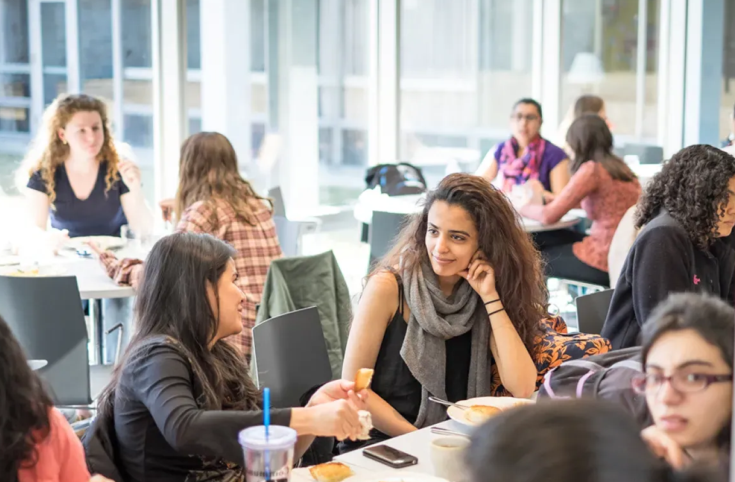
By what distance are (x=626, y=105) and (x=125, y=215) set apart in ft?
22.2

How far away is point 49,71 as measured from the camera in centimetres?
606

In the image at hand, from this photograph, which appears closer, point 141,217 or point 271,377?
point 271,377

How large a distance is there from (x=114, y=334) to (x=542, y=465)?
4.25m

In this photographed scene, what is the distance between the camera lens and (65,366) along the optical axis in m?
3.53

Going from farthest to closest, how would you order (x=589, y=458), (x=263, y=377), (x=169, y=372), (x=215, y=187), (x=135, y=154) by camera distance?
1. (x=135, y=154)
2. (x=215, y=187)
3. (x=263, y=377)
4. (x=169, y=372)
5. (x=589, y=458)

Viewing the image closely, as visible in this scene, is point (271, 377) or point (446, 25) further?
point (446, 25)

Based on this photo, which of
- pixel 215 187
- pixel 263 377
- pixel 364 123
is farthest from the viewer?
pixel 364 123

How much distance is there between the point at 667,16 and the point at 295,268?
24.3ft

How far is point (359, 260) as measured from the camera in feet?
25.4

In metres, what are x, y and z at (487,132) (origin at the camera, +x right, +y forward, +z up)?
(1.15, 9.18, 1.04)

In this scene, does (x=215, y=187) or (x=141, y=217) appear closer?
(x=215, y=187)

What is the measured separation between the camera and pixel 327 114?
7.81 metres

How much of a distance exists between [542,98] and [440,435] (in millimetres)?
7381

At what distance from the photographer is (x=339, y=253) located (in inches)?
313

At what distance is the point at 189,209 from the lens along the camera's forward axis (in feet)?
13.5

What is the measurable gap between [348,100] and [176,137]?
1.78 m

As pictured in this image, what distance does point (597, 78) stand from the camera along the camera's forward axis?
32.6 feet

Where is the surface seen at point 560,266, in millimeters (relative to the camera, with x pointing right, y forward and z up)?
(1166, 5791, -152)

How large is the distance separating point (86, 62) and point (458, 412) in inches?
186

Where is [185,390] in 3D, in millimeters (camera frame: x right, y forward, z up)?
(-390, 2048, -322)

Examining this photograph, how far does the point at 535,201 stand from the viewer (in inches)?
225

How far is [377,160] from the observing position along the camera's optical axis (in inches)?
310
